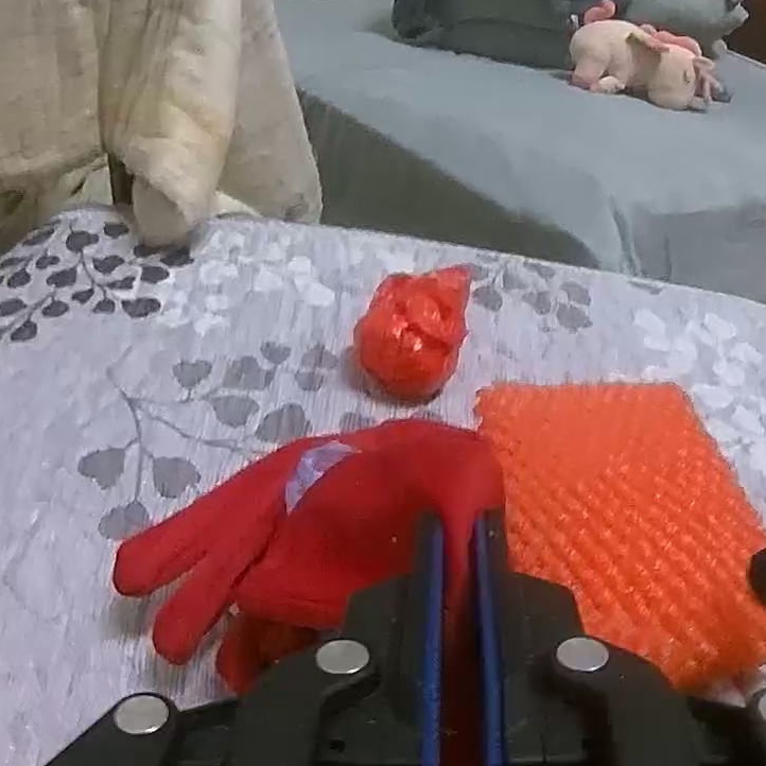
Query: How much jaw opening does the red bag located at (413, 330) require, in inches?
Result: 2.1 in
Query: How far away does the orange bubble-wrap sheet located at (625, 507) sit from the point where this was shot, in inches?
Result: 7.8 in
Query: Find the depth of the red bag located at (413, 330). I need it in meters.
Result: 0.311 m
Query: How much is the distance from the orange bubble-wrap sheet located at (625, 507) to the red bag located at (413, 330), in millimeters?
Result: 148 mm
